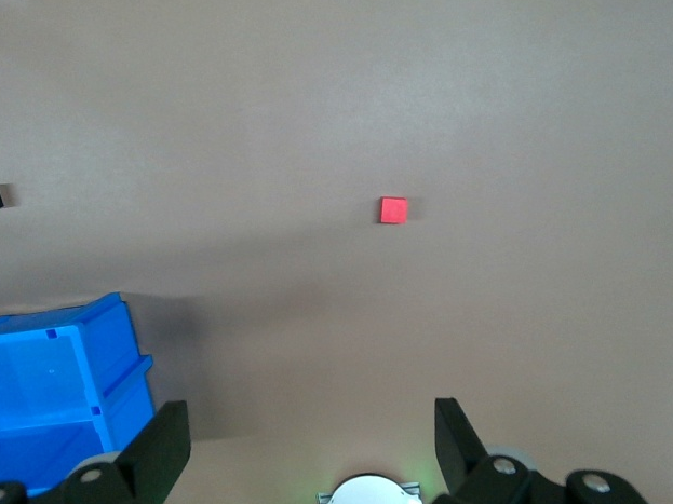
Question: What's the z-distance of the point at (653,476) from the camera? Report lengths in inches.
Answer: 28.0 in.

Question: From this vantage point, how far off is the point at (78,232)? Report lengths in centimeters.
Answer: 67.0 cm.

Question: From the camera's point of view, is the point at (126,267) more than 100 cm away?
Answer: No.

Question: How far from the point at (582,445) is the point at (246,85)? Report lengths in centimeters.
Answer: 80.5 cm.

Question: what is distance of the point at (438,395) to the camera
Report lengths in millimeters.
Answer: 699 mm.

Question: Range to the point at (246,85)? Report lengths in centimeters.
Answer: 61.0 cm.

